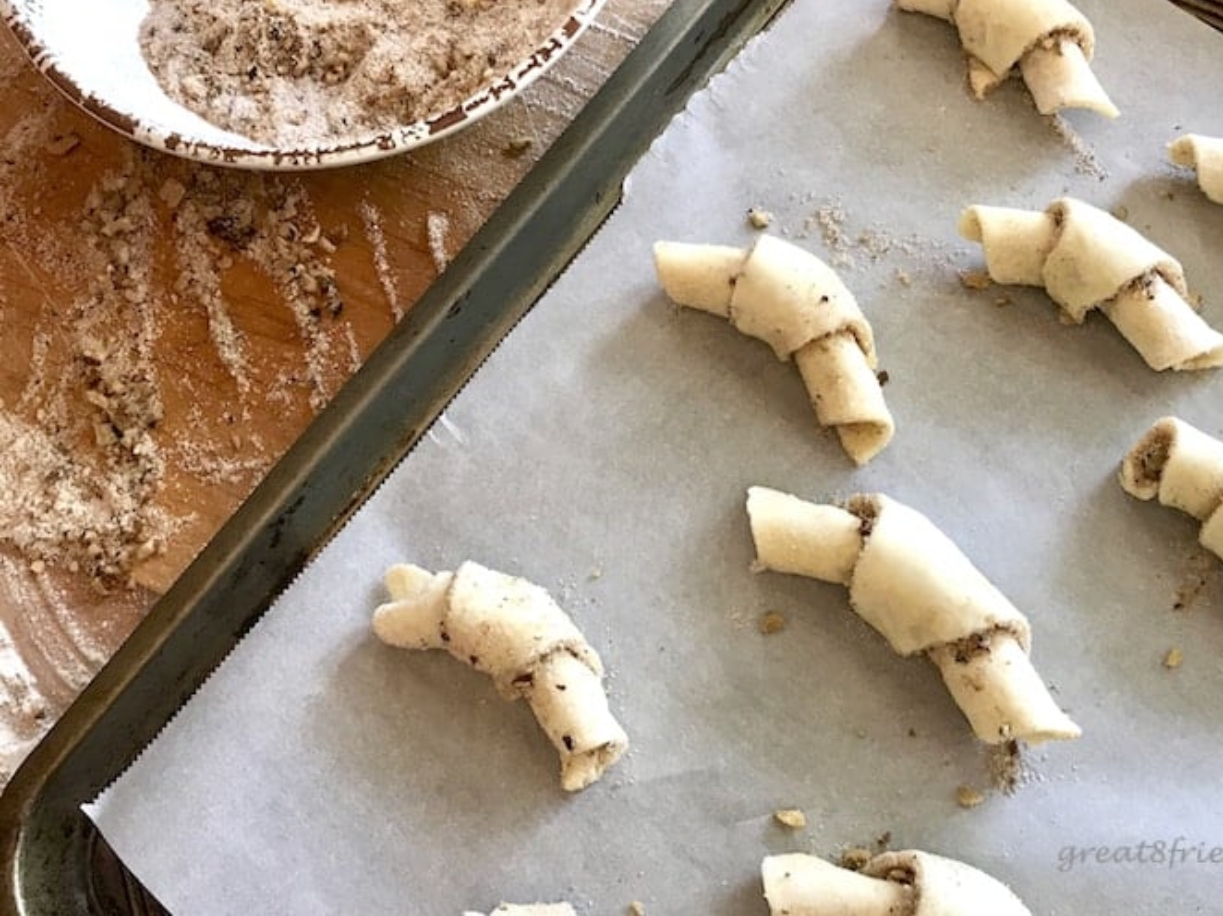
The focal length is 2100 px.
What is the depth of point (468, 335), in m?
0.50
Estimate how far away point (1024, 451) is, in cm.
50.3
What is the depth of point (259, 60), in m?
0.53
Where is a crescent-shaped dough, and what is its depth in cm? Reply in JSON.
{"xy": [919, 601], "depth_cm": 47.4}
